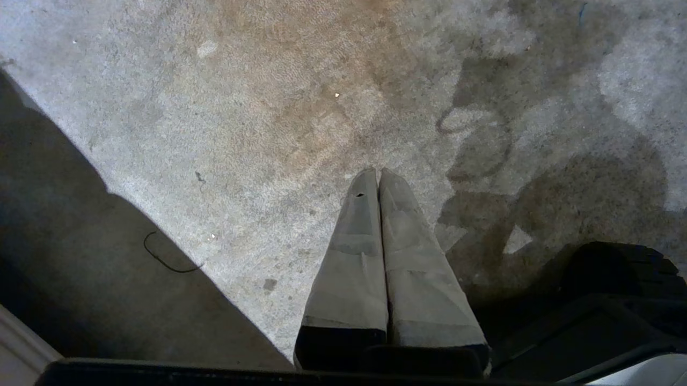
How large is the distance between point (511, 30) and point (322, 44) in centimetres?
23.0

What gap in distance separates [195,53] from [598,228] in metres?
0.591

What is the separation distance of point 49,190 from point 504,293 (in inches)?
27.23

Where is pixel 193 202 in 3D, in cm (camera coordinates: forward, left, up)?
(49.9, 21.8, -0.5)

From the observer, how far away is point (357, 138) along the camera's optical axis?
1.507 feet

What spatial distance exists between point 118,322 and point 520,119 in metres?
0.684

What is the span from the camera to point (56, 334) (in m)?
0.580

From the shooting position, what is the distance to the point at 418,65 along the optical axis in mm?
430

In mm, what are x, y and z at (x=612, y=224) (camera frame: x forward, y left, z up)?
(474, -371, -35)

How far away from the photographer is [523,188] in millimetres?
467

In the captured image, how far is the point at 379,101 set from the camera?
44.5cm

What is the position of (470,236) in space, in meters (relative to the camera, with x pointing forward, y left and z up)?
(0.490, -0.179, -0.053)

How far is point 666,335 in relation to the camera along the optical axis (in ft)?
0.835

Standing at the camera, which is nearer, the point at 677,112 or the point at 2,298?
the point at 677,112

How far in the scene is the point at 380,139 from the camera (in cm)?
45.8

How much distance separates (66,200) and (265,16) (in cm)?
40.0

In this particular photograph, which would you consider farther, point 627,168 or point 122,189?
point 122,189

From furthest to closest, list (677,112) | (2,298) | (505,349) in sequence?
1. (2,298)
2. (677,112)
3. (505,349)

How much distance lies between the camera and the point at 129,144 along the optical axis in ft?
1.578

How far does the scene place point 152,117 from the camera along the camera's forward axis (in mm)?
468

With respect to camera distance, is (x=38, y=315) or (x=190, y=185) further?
(x=38, y=315)

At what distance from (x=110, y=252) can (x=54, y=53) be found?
28.7cm

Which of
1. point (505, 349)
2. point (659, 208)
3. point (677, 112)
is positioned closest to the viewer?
point (505, 349)
